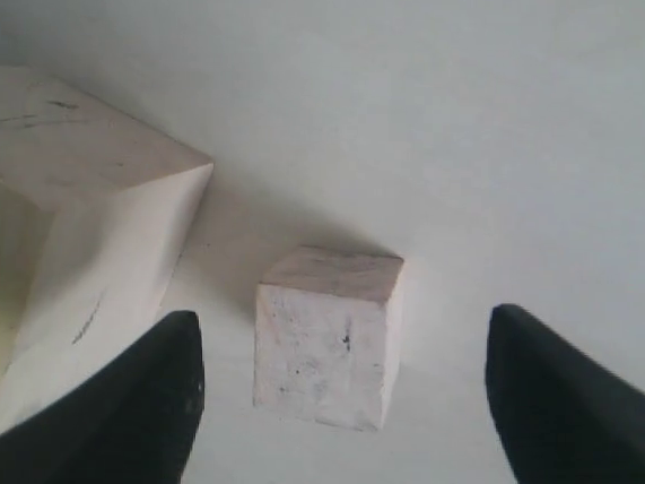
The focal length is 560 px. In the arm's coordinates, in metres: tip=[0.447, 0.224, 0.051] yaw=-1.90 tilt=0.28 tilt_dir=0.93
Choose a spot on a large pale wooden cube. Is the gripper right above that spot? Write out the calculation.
Large pale wooden cube: pixel (89, 196)
Going straight down, the gripper lands at: (378, 278)
Gap right in the picture: about -0.067 m
Gap up in the picture: about 0.026 m
Picture right, in the arm's axes = (cos(yaw), sin(yaw)) = (cos(-1.90), sin(-1.90)) = (-0.323, -0.946)
Picture up, in the arm's axes = (-sin(yaw), cos(yaw)) = (0.946, -0.323)
Move = gap right * picture right + gap up * picture up = -0.067 * (-0.323, -0.946) + 0.026 * (0.946, -0.323) = (0.046, 0.055) m
Goal = tip + move = (0.447, 0.224) + (0.046, 0.055) = (0.493, 0.279) m
Length of the move = sqrt(0.046^2 + 0.055^2) = 0.072 m
Lined up (within 0.02 m)? 0.072 >= 0.02, so no
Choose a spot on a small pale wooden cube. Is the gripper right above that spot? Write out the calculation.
Small pale wooden cube: pixel (329, 305)
Going straight down, the gripper lands at: (378, 278)
Gap right in the picture: about -0.012 m
Gap up in the picture: about -0.006 m
Picture right, in the arm's axes = (cos(yaw), sin(yaw)) = (cos(-1.90), sin(-1.90)) = (-0.323, -0.946)
Picture up, in the arm's axes = (-sin(yaw), cos(yaw)) = (0.946, -0.323)
Move = gap right * picture right + gap up * picture up = -0.012 * (-0.323, -0.946) + (-0.006) * (0.946, -0.323) = (-0.002, 0.013) m
Goal = tip + move = (0.447, 0.224) + (-0.002, 0.013) = (0.445, 0.237) m
Length of the move = sqrt((-0.002)^2 + 0.013^2) = 0.013 m
Lined up (within 0.02 m)? 0.013 < 0.02, so yes
